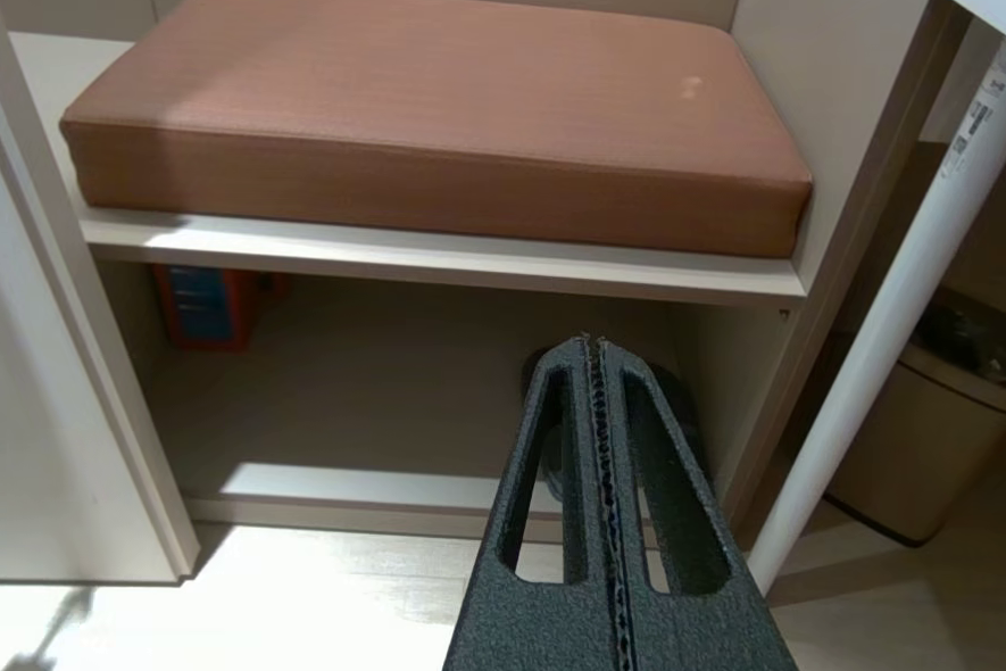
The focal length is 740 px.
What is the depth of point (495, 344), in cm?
113.7
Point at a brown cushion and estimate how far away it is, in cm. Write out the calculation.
Location: (422, 113)
Edge pixels: (90, 87), (790, 140)
Apparent size = sqrt((790 - 90)**2 + (140 - 87)**2) = 702 px
Actual size ~ 65.5 cm
Depth = focal length * actual size / apparent size = 740 * 65.5 / 702 = 69.0 cm
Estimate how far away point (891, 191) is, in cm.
60.4
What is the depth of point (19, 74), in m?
0.520
